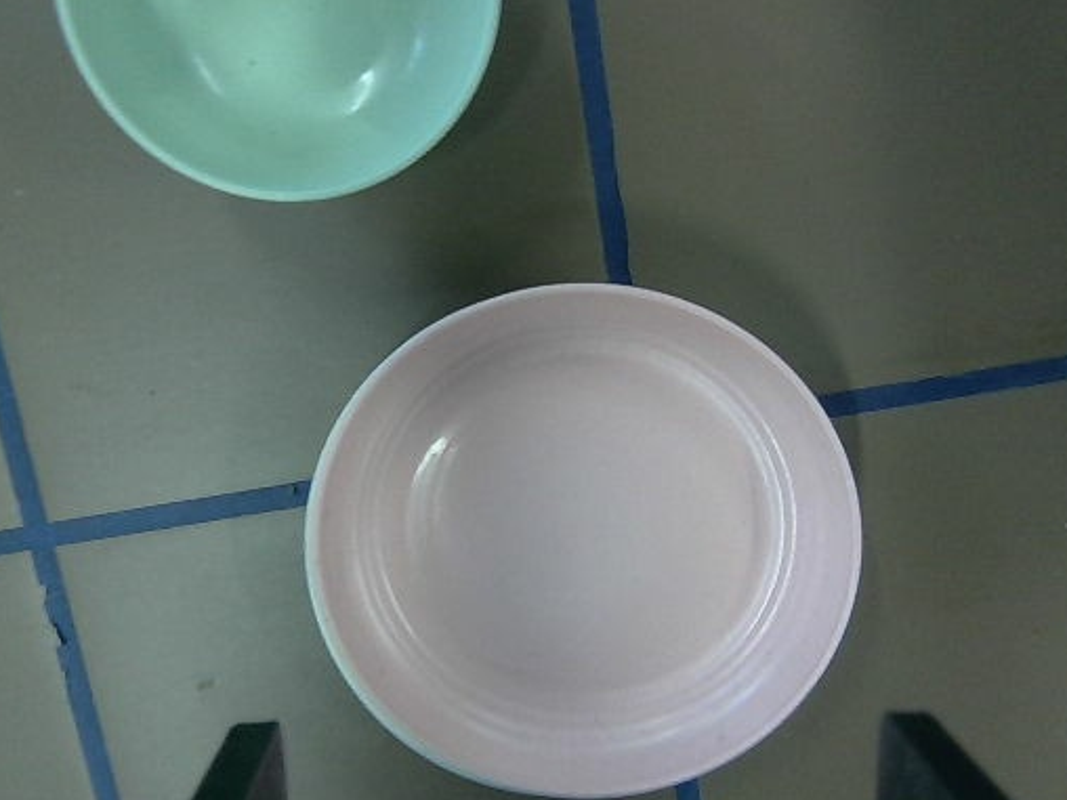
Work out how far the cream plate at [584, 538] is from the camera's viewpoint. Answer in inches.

15.3

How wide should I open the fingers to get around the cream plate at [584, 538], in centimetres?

20.6

